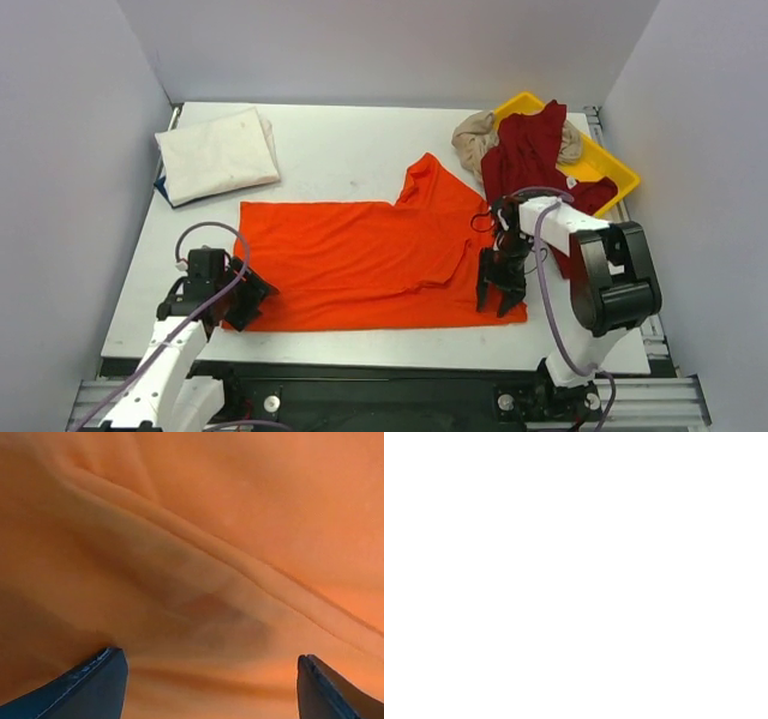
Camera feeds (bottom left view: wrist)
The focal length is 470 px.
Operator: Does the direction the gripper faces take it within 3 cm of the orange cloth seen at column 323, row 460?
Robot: No
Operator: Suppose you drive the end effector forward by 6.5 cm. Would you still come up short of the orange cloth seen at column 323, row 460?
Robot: No
